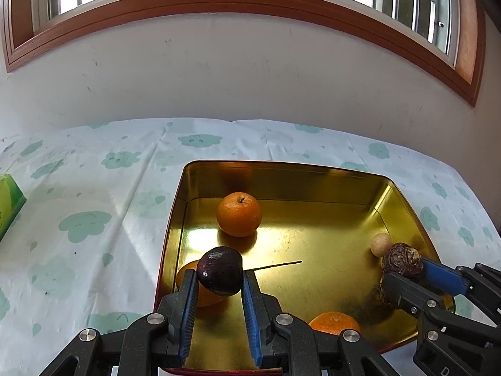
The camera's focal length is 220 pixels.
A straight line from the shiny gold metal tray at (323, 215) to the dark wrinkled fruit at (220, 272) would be 0.17 m long.
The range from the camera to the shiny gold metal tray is 0.23 m.
